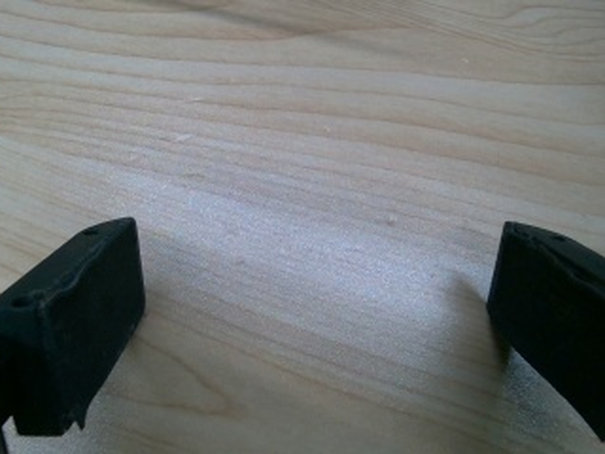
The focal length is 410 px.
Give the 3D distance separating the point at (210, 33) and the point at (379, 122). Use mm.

68 mm

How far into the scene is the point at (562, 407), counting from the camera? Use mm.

94 mm

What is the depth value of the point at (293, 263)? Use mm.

106 mm

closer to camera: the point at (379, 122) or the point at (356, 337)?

the point at (356, 337)

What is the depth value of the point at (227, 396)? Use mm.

91 mm

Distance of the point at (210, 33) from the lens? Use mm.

142 mm

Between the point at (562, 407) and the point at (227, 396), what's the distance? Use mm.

74 mm

